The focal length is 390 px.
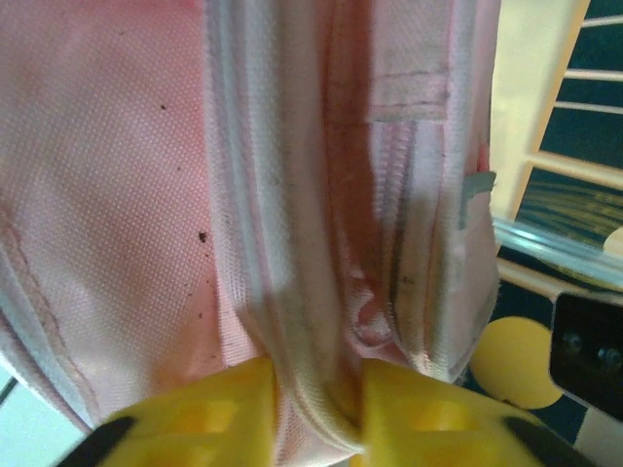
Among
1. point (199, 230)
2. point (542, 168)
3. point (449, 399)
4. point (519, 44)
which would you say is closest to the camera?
point (449, 399)

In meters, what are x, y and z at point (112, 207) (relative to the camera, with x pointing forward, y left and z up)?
(0.089, 0.046, 0.007)

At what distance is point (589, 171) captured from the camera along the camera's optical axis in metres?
0.618

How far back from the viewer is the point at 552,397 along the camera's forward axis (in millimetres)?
731

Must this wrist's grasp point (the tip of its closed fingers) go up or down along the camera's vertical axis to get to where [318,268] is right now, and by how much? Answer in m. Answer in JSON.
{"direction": "up", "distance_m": 0.027}

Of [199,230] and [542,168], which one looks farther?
[542,168]

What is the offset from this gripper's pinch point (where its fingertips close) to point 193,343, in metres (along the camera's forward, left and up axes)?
(0.006, 0.032, 0.006)

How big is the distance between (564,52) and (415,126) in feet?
1.766

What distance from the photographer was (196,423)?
2.84 inches

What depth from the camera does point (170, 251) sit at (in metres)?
0.094

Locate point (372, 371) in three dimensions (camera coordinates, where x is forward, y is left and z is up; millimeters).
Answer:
(82, -13, -29)

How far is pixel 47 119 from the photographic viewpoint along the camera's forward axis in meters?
0.083

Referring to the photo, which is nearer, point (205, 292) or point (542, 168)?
point (205, 292)

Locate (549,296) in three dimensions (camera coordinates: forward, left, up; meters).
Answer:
(0.807, -0.507, -0.128)

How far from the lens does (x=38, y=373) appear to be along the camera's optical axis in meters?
0.100

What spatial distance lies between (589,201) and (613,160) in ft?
0.397

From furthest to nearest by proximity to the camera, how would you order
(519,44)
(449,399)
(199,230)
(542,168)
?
(542,168)
(519,44)
(199,230)
(449,399)

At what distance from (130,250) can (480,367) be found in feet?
2.751

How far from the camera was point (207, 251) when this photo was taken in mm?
95

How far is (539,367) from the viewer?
29.81 inches

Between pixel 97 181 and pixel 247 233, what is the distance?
39mm

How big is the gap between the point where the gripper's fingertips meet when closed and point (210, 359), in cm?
2.8

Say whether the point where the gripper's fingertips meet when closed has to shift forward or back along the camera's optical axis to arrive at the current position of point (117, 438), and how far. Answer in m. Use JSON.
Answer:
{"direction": "back", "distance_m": 0.035}

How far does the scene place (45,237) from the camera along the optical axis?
0.088m

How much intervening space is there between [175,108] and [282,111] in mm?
30

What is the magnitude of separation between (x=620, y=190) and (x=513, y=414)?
0.733 metres
